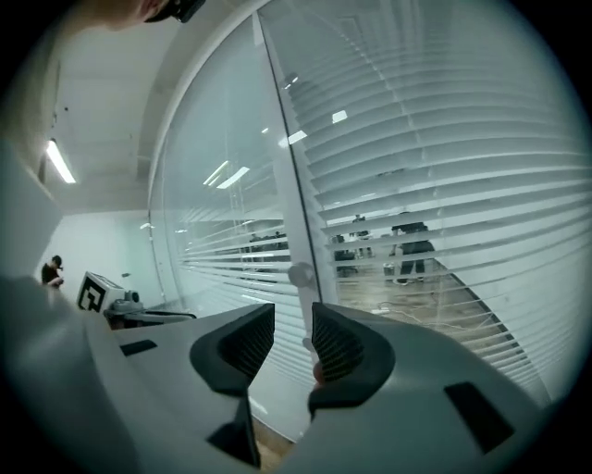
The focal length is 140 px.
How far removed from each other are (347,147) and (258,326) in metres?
0.221

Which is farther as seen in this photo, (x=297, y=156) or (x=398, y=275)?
(x=297, y=156)

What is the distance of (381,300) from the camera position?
156mm

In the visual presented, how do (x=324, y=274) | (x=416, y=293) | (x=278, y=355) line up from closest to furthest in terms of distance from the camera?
(x=416, y=293), (x=324, y=274), (x=278, y=355)

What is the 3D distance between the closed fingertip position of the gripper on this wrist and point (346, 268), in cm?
10.7

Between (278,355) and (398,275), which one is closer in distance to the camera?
(398,275)

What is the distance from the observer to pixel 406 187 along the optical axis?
0.436ft

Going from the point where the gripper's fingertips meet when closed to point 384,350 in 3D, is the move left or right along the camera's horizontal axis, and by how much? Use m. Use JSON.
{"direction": "right", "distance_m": 0.042}

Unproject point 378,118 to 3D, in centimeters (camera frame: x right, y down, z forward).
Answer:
(11.1, -15.5, 13.7)

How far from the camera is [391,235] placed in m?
0.147

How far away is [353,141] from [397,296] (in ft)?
0.692

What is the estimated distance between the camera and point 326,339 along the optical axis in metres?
0.075

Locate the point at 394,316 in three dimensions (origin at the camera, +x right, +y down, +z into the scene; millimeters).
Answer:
(131, 108, 146)

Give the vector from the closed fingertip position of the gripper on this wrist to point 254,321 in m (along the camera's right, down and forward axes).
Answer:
(-0.019, 0.003, -0.027)

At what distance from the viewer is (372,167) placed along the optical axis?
0.152 m

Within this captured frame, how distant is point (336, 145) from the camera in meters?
0.174

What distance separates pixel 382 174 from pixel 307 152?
114 mm

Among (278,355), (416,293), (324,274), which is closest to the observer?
(416,293)

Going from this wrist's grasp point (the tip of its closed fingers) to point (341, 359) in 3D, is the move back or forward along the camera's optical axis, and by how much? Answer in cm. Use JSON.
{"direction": "back", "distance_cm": 4.7}

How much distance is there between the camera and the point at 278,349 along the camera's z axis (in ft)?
0.887

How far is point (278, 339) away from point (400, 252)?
11.59 inches

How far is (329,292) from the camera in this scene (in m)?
0.194

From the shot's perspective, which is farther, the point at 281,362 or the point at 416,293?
the point at 281,362

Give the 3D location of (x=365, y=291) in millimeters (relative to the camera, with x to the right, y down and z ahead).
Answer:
(94, 76, 167)

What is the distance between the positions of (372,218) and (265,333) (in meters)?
0.164

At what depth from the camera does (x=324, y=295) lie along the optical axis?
198mm

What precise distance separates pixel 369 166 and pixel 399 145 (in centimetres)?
4.6
